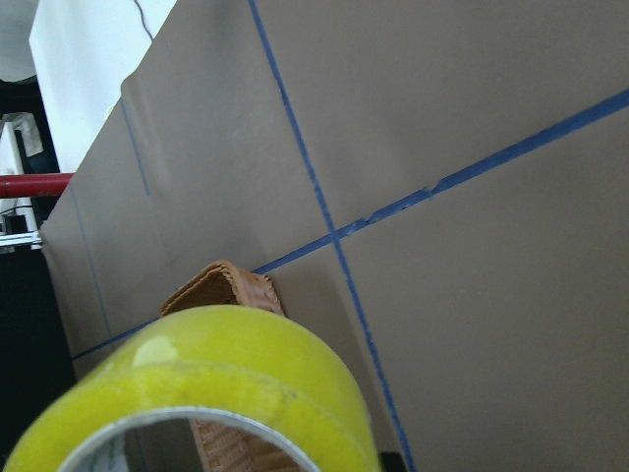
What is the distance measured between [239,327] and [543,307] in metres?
0.290

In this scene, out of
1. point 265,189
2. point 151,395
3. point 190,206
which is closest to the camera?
point 151,395

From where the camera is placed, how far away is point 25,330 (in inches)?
52.28

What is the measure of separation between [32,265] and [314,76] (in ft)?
4.211

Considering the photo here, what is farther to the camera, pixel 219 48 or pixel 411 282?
pixel 219 48

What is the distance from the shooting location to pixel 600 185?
30.0 centimetres

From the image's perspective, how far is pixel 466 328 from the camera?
38.6cm

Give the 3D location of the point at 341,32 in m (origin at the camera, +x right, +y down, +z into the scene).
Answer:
(0.025, -0.196, 0.442)

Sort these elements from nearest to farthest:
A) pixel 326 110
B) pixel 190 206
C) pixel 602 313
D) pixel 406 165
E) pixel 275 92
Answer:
pixel 602 313 < pixel 406 165 < pixel 326 110 < pixel 275 92 < pixel 190 206

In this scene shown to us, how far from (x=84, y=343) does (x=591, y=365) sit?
125.9 cm

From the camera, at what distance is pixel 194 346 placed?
0.108 metres

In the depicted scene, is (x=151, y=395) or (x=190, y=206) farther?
(x=190, y=206)

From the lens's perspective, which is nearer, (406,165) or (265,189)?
(406,165)

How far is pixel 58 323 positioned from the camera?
138.4cm

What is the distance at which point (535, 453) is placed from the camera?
356 millimetres

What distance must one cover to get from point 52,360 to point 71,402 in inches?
58.43

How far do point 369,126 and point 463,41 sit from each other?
0.112 meters

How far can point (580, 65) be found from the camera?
299 millimetres

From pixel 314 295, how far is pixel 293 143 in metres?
0.175

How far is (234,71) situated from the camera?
0.574m

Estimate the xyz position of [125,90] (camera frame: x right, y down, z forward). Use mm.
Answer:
(-344, -260, 822)

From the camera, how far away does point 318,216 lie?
0.500 meters

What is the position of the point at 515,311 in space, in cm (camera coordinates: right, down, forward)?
(15.5, 6.0, 35.3)
